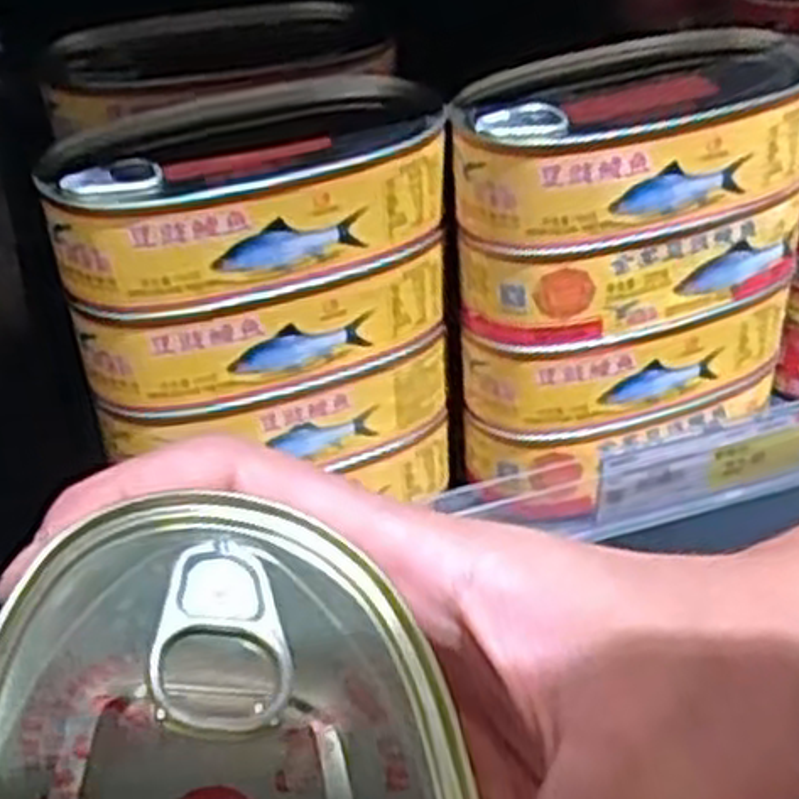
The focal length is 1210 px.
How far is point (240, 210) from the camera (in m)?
0.423
